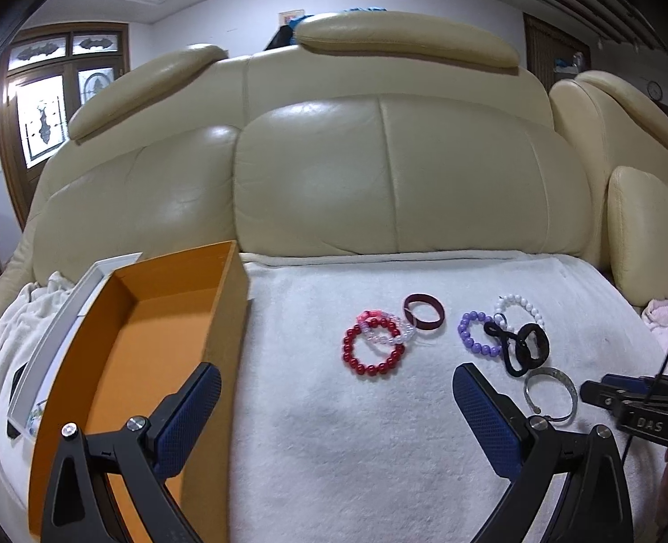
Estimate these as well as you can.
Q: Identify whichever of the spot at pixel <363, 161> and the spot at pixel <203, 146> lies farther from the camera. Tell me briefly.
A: The spot at pixel <203, 146>, it's more distant.
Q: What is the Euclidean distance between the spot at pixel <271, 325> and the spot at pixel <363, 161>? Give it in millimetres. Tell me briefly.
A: About 247 mm, straight-line.
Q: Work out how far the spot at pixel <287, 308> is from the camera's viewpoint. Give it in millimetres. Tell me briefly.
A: Estimated at 300 mm.
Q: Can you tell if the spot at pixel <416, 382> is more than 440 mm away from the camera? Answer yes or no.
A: No
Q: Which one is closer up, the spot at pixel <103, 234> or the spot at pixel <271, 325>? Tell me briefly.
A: The spot at pixel <271, 325> is in front.
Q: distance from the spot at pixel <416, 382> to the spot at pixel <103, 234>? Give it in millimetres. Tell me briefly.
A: approx 575 mm
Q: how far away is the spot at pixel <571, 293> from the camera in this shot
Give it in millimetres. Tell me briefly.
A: The depth is 275 mm.
